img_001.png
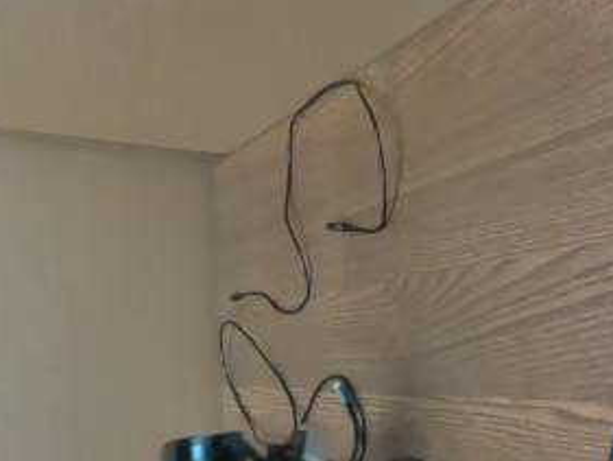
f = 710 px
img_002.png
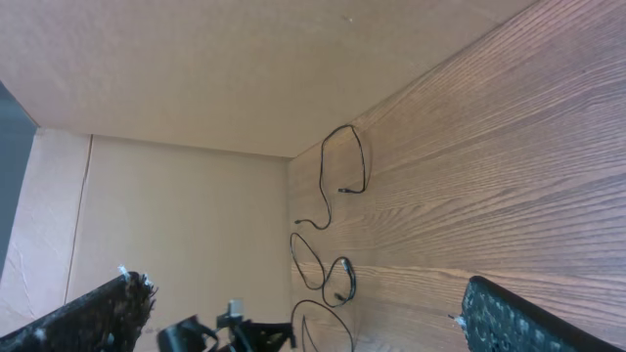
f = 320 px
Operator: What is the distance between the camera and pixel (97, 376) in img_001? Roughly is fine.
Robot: 108 cm.
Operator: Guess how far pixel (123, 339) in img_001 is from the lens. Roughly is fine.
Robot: 111 cm.
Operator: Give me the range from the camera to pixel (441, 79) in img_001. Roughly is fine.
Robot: 72 cm.
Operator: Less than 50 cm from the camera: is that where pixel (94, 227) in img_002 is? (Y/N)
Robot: N.
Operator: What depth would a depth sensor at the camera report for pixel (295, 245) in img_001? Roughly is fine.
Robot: 97 cm.
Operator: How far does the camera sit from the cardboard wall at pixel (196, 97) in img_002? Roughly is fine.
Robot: 72 cm.
